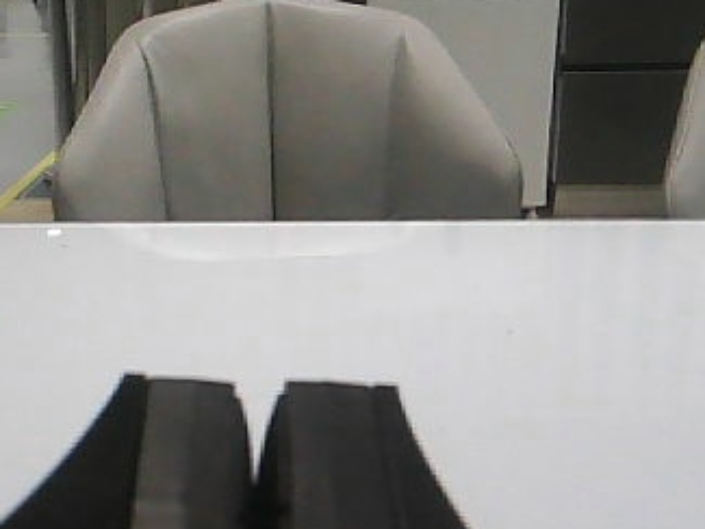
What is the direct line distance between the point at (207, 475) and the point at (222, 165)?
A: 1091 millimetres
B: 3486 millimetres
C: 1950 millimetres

A

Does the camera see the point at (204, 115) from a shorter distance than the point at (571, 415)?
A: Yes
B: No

B

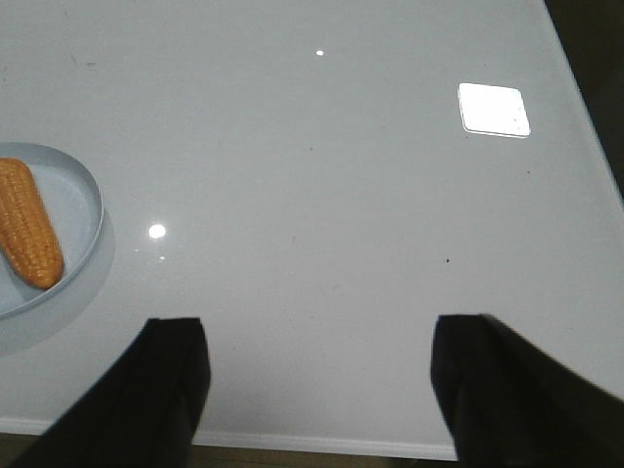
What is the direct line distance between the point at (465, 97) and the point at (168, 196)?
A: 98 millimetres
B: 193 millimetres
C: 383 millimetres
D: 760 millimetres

C

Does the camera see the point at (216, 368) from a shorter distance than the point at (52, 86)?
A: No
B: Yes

B

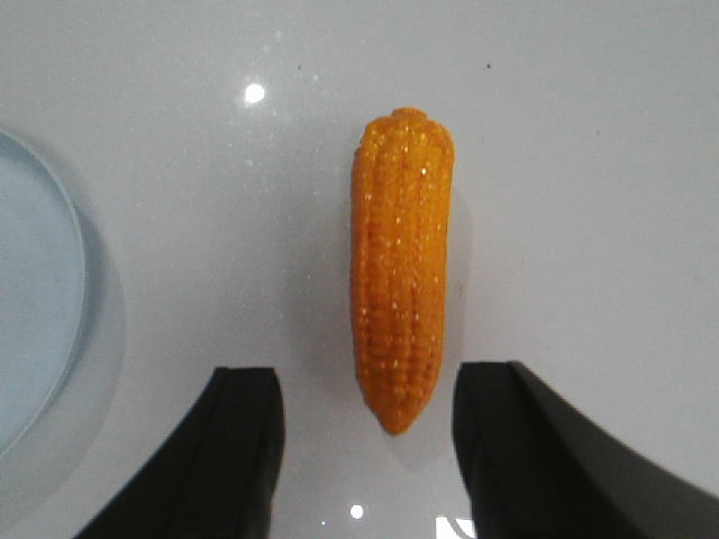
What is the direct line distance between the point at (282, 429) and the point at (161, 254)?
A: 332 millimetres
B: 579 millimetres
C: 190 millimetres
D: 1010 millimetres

C

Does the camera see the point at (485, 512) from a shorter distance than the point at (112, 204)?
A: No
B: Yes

B

